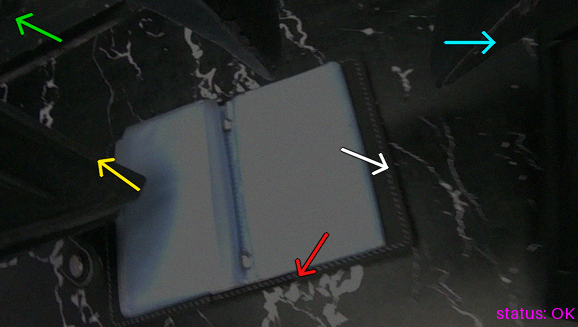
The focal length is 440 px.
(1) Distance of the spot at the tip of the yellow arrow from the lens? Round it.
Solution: 8 in
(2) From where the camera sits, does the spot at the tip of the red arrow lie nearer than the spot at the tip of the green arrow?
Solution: Yes
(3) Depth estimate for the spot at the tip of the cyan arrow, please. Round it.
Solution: 4 in
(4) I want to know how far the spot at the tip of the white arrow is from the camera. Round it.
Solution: 8 in
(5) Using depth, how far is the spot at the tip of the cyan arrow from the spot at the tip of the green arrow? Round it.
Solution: 14 in
